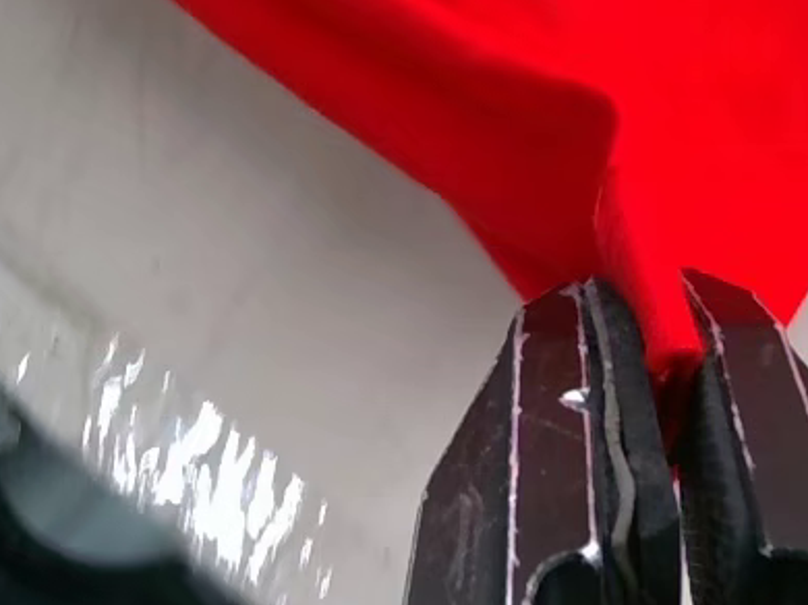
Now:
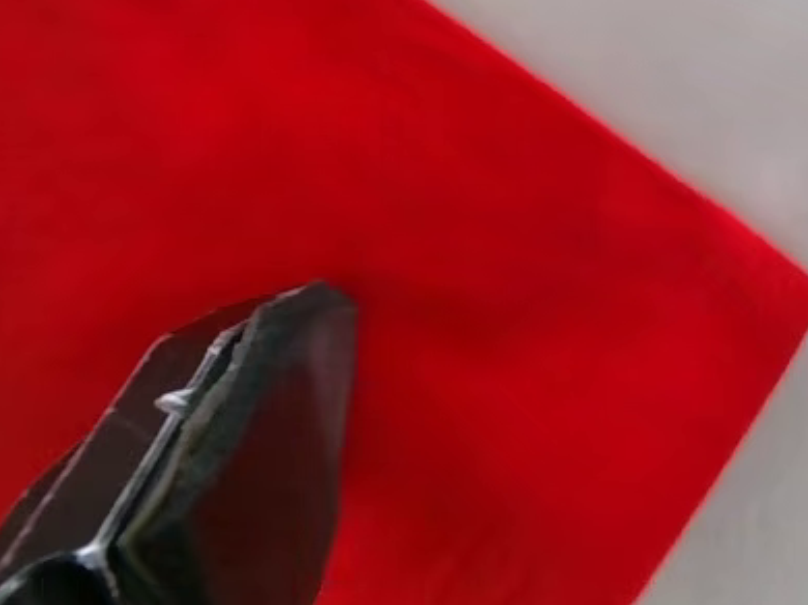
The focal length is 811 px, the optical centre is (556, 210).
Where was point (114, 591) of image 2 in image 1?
on the gripper
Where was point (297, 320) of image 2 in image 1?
on the gripper
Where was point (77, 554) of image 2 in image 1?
on the gripper
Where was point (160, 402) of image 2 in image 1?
on the gripper
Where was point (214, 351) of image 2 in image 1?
on the gripper
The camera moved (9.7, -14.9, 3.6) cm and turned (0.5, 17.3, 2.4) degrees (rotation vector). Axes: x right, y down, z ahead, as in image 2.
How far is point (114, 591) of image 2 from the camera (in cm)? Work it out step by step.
Match in image 1: it moves with the camera, so can't triangulate
Depth ≈ 5.4 cm
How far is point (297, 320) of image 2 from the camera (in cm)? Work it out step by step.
Match in image 1: it moves with the camera, so can't triangulate
Depth ≈ 8.0 cm
